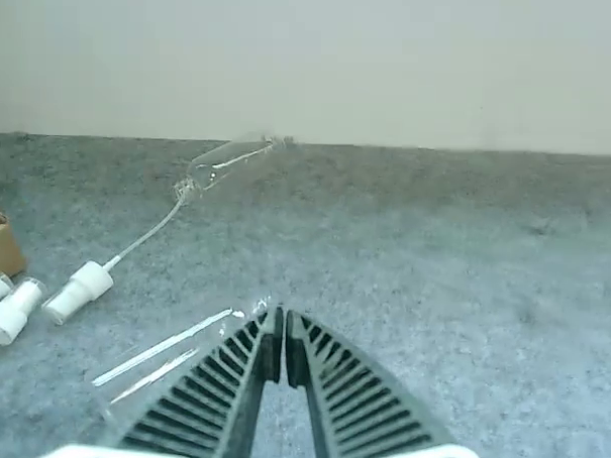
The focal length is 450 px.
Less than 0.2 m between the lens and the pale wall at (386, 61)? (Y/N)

N.

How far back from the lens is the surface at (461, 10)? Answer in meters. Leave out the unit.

0.392

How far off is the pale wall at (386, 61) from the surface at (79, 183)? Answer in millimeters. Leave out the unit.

300

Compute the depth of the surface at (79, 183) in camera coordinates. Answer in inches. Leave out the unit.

16.4

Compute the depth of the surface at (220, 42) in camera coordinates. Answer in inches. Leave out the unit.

16.2

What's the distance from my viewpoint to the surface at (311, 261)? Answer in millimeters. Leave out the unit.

348

